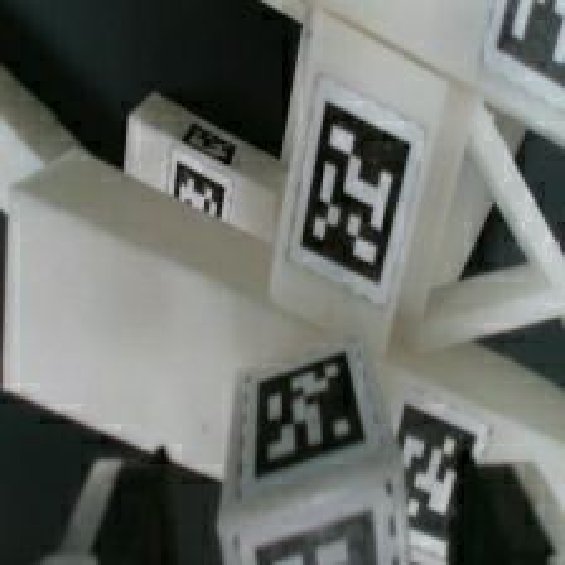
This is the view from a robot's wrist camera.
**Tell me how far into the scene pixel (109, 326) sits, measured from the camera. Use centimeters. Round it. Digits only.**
10

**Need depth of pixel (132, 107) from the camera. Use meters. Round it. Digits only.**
0.19

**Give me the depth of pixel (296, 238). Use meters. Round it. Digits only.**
0.09

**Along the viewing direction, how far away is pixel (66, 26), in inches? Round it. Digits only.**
7

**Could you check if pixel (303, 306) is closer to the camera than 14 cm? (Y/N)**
Y

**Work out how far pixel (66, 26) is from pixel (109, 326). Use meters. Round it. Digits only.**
0.12

